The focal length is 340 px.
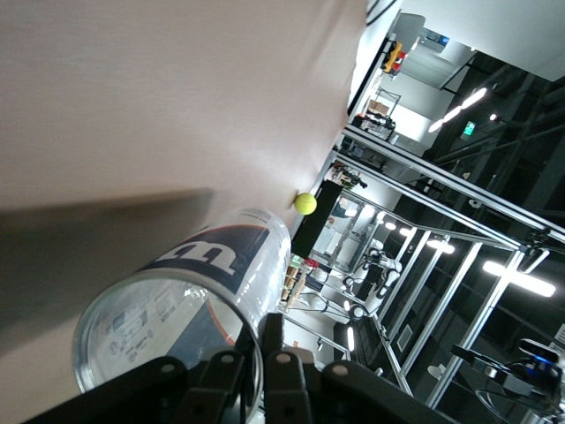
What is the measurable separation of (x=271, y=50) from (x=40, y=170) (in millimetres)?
209

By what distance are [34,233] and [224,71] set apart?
0.468 feet

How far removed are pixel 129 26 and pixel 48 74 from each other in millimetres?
37

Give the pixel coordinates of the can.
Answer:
[190, 291]

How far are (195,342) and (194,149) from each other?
123 millimetres

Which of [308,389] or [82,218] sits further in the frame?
[82,218]

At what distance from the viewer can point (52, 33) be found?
0.101 meters

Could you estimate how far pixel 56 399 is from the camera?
0.215 meters

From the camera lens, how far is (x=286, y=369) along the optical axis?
0.372 feet

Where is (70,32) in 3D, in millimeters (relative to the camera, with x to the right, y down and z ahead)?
(-67, -57, 106)

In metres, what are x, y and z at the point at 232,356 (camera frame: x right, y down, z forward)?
(-0.018, 0.049, 0.119)

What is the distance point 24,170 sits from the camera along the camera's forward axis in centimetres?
11.4

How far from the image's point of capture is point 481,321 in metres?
1.941

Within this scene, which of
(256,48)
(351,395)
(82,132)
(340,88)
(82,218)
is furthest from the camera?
(340,88)

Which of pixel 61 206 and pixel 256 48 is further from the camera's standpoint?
pixel 256 48

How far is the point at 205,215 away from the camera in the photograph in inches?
12.72

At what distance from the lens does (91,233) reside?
167mm

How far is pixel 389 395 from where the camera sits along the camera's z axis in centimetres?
10.0
